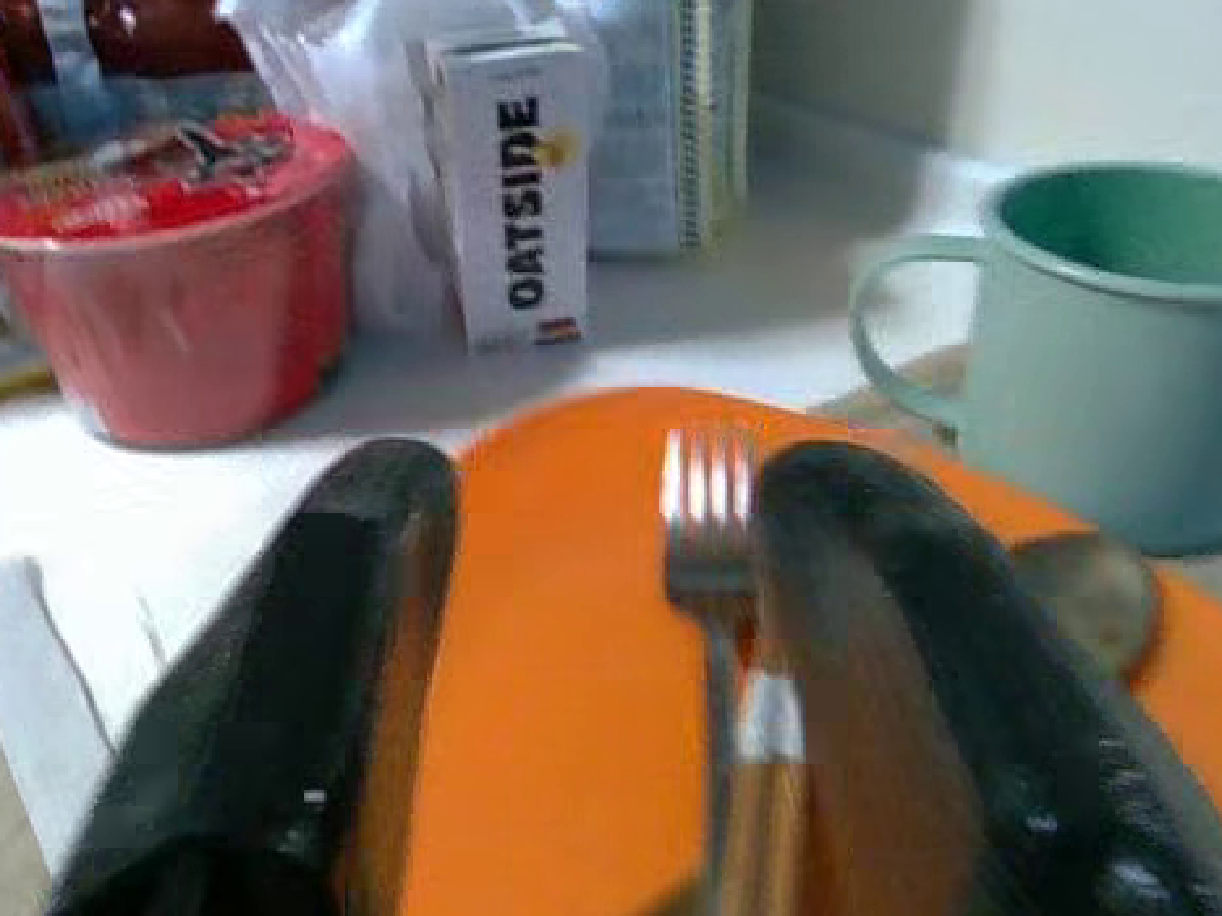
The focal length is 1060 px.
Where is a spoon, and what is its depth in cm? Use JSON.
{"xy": [1097, 584], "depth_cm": 25.5}
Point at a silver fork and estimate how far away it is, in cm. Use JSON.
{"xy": [707, 464], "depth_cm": 30.5}
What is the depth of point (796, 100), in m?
0.507
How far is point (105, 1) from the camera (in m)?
0.402
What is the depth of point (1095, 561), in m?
0.261
